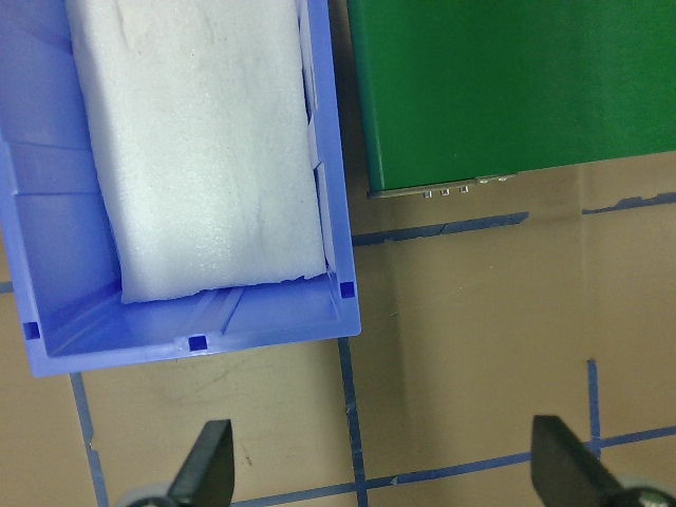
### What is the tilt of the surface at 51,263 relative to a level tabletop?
86°

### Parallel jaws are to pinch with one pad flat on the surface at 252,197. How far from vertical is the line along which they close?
0°

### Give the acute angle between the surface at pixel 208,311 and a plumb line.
2°

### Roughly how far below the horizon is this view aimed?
81°

